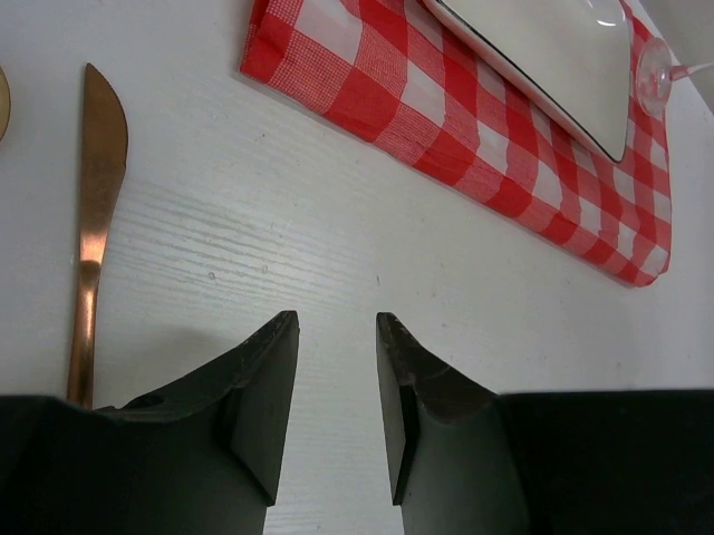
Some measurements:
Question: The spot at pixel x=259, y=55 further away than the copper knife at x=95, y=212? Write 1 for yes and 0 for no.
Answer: 1

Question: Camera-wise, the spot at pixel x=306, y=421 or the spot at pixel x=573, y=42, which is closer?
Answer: the spot at pixel x=306, y=421

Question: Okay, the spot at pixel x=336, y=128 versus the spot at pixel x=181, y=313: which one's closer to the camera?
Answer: the spot at pixel x=181, y=313

